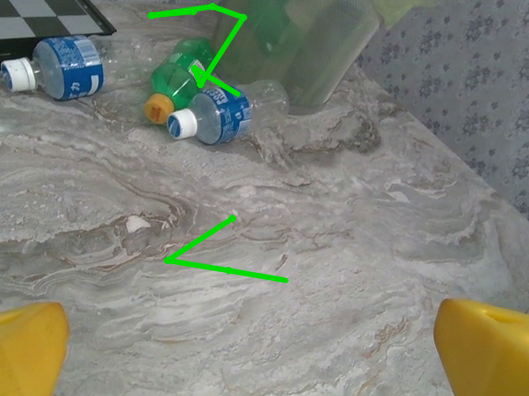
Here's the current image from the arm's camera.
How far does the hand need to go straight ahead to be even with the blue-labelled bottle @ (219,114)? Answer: 33.0 cm.
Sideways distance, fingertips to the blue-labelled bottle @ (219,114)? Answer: Left: 3.2 cm.
